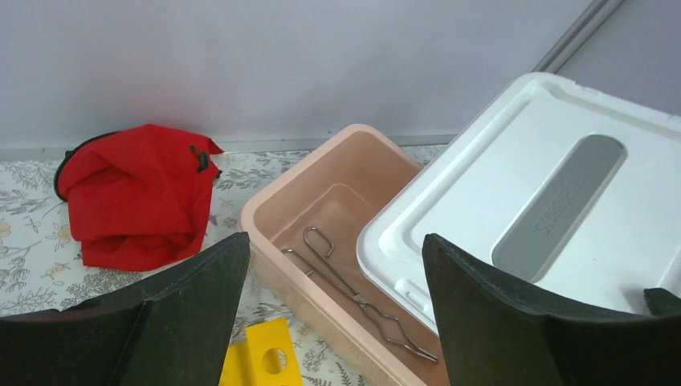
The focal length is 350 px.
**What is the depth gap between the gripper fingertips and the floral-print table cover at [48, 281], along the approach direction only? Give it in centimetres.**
About 8.3 centimetres.

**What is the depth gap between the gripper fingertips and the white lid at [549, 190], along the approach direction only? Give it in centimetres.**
About 10.4 centimetres.

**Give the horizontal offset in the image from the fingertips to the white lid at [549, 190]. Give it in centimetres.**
17.3 centimetres to the right.

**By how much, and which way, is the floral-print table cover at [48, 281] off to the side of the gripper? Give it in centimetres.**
31.1 centimetres to the left.

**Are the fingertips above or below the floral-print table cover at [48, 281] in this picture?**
Above.

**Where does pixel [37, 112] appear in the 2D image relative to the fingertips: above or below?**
Above.

